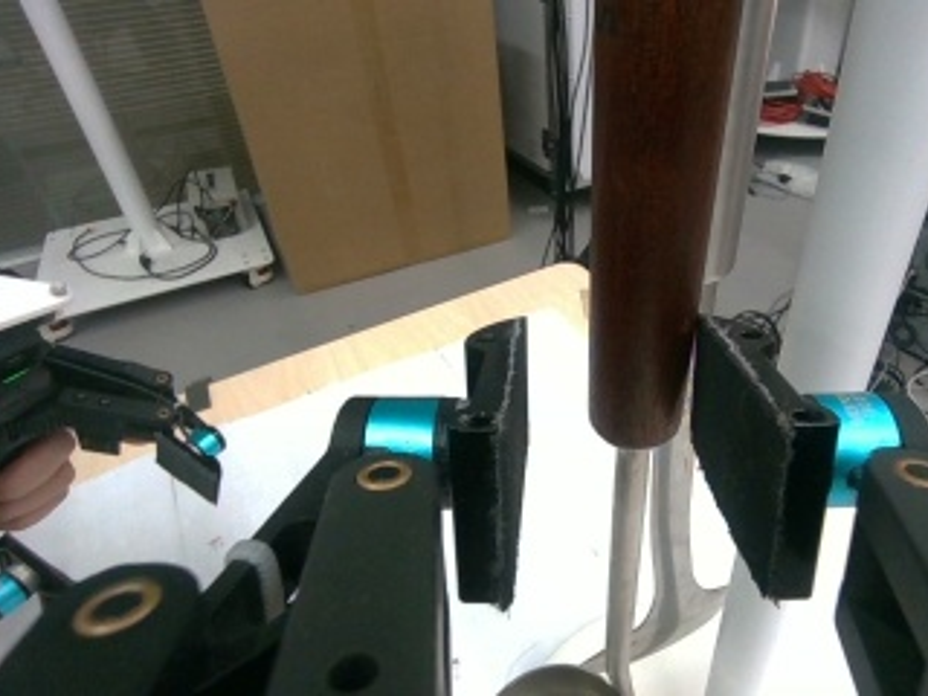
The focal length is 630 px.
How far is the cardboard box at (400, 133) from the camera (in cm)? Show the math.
True span ≈ 72.3 cm
Endpoints: (248, 147), (499, 125)
Span in the image = √((499 − 248)² + (147 − 125)²) = 252 px
Distance = focal length × true span ÷ span in the image = 630 × 72.3 ÷ 252 = 180.8 cm
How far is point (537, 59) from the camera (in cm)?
211.0
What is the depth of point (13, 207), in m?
2.098
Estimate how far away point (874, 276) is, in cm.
11.8
